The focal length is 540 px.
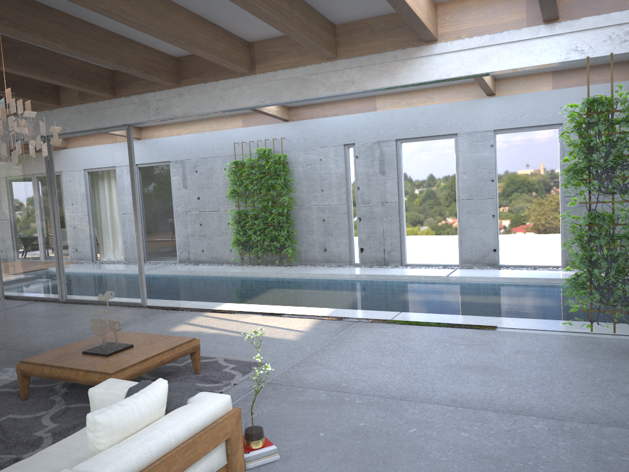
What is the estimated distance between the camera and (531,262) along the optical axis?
9.73m

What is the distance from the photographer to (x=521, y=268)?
9.63m

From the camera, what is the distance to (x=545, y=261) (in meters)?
9.62

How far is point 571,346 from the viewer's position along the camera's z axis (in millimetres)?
5198

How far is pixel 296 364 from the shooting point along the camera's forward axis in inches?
203

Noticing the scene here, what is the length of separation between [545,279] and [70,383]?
23.0ft

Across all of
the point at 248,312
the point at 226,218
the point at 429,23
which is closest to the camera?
the point at 429,23

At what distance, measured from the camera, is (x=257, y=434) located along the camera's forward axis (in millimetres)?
3335

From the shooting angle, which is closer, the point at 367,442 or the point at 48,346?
the point at 367,442

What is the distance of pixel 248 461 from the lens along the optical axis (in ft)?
10.7

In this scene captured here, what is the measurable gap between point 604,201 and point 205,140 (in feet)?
30.2

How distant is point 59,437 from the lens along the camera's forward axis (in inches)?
151

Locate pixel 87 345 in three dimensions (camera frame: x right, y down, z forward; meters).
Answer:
(-2.05, 0.99, 4.92)

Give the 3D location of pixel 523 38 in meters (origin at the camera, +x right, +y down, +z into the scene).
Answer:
(2.09, -1.97, 5.43)

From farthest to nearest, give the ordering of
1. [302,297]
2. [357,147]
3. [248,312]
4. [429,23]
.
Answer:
[357,147] > [302,297] > [248,312] > [429,23]

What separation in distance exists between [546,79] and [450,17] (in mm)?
4446

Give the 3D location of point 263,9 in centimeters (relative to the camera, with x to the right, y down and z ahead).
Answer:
(-46, -203, 489)

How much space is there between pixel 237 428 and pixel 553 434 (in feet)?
6.57

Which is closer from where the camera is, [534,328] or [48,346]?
[534,328]

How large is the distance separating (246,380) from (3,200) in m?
7.03

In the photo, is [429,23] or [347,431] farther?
[429,23]

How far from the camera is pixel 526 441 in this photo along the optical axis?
3.40 meters

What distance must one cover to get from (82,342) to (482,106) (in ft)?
25.3
